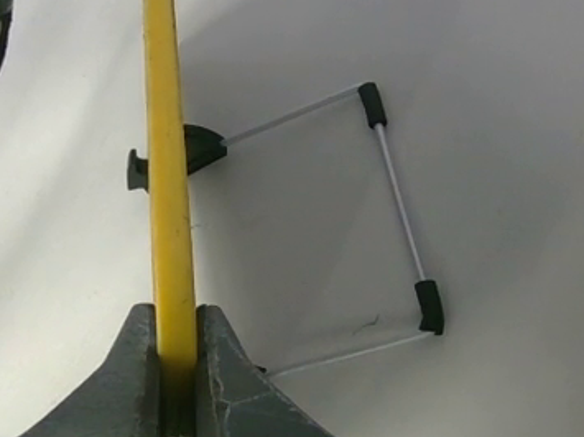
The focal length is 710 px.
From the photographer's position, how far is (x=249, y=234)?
43.4cm

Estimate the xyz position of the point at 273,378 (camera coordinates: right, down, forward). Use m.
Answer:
(-0.011, 0.089, 0.395)

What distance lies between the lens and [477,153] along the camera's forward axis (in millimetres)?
381

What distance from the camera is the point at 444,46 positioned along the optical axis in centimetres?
40.9

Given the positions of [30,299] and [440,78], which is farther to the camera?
[30,299]

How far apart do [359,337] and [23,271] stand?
0.932 feet

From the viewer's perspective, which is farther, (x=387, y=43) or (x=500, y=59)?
(x=387, y=43)

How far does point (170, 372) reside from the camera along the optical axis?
0.105 meters

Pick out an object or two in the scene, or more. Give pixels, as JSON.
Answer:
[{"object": "wire stand", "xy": [430, 308]}]

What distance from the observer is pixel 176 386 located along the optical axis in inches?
3.77

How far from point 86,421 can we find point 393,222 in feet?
1.046

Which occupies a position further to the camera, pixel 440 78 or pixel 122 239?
pixel 122 239

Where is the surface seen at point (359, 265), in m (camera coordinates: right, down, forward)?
(0.035, 0.026, 0.392)

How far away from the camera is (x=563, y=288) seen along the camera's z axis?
341 millimetres

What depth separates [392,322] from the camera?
0.374 metres

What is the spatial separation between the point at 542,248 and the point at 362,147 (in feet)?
0.371

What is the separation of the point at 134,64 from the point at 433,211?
270 millimetres

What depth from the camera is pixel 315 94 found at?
1.449 ft
